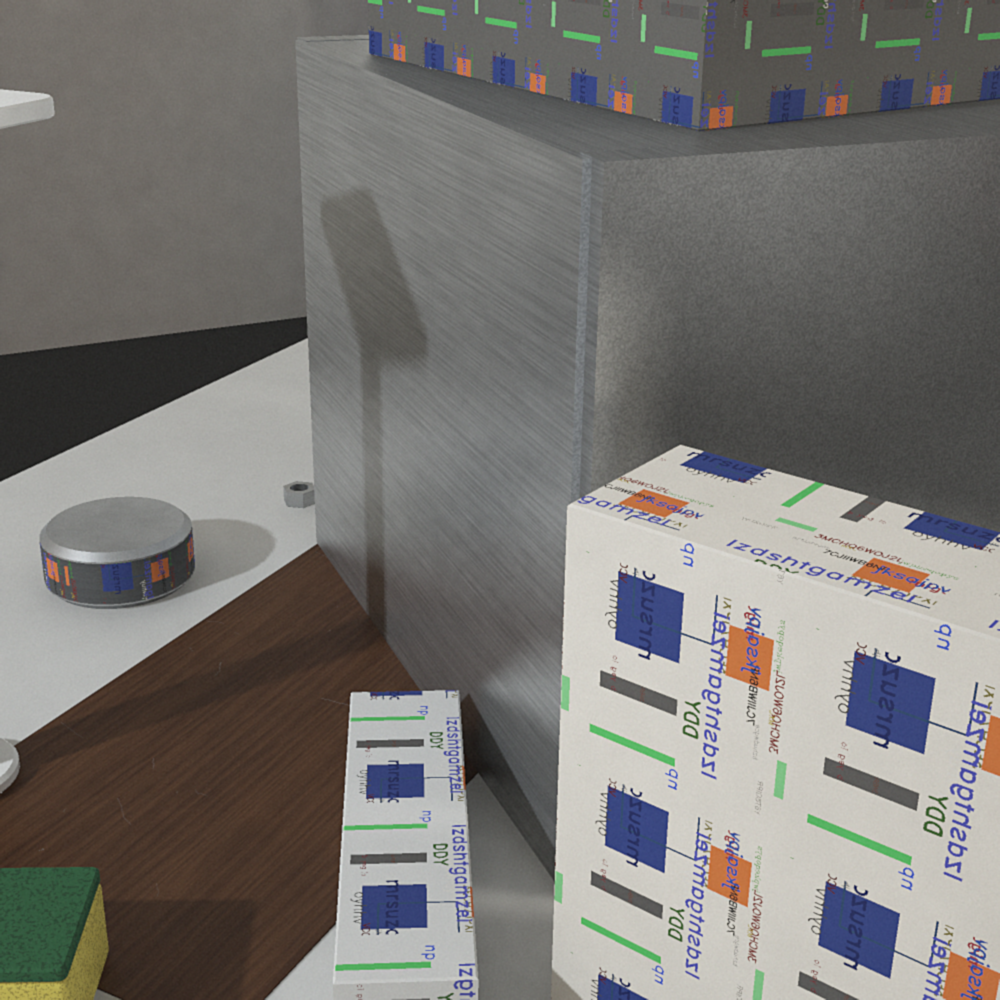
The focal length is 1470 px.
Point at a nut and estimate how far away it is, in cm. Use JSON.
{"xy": [299, 494], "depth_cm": 94.6}
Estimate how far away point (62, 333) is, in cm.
374.9
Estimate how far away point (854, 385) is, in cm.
55.2
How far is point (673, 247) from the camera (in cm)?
50.0
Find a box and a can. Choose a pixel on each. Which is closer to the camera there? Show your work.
Box: at (405, 853), depth ≈ 55.8 cm
Can: at (117, 552), depth ≈ 80.7 cm
Comparison: 55.8 < 80.7
Closer to the camera: box
